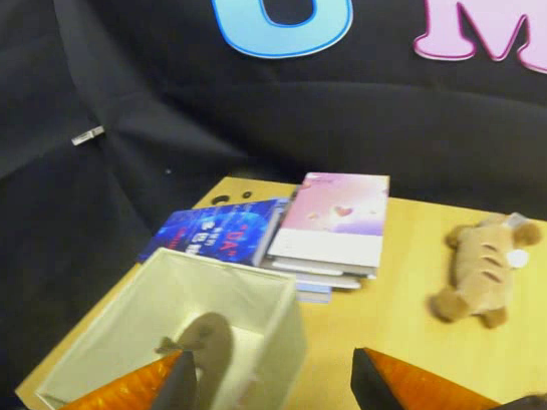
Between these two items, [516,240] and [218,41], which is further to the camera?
[218,41]

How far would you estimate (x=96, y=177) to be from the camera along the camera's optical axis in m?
0.923

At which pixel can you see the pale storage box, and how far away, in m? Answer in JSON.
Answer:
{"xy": [224, 302], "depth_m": 0.407}

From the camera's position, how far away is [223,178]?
0.908 meters

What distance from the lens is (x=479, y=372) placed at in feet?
1.035

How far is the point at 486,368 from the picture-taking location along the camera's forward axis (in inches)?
12.45

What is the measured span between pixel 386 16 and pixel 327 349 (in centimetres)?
64.3

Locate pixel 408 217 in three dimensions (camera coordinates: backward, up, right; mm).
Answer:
(-616, -25, 269)

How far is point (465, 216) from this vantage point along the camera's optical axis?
22.90 inches

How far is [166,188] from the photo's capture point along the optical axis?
1.024m

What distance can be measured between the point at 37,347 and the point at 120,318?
759 mm

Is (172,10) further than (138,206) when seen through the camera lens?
No

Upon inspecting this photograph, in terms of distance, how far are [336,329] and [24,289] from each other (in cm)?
87.6

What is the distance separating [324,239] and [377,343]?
191 millimetres

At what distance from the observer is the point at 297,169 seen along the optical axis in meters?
0.816

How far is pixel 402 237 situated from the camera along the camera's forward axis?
0.571 metres

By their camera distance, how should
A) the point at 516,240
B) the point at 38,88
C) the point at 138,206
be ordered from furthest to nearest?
1. the point at 138,206
2. the point at 38,88
3. the point at 516,240

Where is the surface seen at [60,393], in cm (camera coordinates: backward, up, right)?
(-24.4, -23.0, -23.4)
